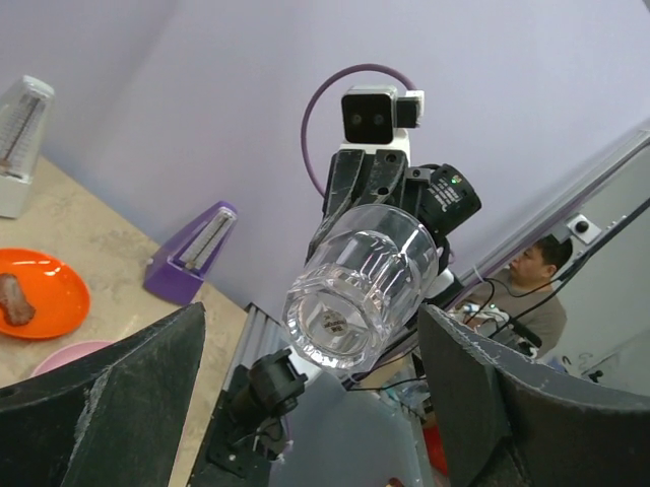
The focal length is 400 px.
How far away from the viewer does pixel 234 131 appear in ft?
2.48

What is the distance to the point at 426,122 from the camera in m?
0.74

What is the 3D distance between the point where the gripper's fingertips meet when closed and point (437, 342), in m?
0.05

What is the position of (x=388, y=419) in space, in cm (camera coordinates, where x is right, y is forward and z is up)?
(14.4, 99.4, -43.6)

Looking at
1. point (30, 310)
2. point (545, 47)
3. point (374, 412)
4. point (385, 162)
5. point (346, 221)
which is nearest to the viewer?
point (346, 221)

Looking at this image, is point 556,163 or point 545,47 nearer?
point 545,47

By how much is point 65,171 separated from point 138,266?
0.831 feet

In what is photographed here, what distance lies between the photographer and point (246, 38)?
69.2 centimetres

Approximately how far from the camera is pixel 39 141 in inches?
22.70

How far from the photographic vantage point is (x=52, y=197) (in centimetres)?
70.0

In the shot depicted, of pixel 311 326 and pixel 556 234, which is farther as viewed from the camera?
pixel 556 234

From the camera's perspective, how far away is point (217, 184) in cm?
79.8

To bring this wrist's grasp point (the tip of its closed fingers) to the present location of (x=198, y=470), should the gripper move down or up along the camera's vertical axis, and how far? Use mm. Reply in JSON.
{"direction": "down", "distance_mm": 285}

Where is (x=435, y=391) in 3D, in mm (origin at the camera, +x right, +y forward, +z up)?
(33, 124, -46)

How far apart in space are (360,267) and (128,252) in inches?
27.53

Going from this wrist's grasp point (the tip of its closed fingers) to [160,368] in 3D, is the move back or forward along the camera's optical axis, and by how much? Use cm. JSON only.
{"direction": "back", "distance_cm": 4.0}

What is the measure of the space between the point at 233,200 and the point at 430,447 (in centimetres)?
81.2

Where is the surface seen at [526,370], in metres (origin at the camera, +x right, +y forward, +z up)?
(0.042, 0.084, -0.027)

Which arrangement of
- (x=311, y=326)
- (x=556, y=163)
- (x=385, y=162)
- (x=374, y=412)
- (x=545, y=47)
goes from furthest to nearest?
(x=374, y=412) → (x=556, y=163) → (x=545, y=47) → (x=385, y=162) → (x=311, y=326)

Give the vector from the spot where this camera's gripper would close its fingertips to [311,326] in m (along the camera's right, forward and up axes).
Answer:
(-0.001, 0.024, -0.010)

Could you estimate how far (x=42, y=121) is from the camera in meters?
0.56

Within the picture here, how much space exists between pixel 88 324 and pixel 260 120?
0.45 m

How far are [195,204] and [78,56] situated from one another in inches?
13.01

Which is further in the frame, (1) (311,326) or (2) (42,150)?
(2) (42,150)

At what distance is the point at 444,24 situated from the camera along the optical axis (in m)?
0.67

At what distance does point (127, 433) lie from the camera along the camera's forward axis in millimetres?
90

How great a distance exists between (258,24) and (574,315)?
8.934 feet
